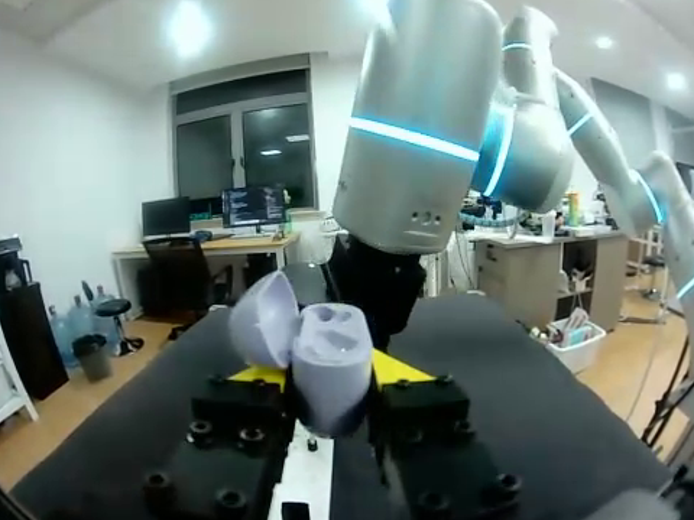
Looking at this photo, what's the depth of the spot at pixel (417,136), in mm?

~164 millimetres

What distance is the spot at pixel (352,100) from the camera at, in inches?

~105.3 inches

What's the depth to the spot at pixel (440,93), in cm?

~15.0 centimetres

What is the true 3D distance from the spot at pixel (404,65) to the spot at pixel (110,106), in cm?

~318.0 centimetres

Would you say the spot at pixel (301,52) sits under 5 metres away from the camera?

yep

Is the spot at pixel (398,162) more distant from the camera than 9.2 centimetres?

yep

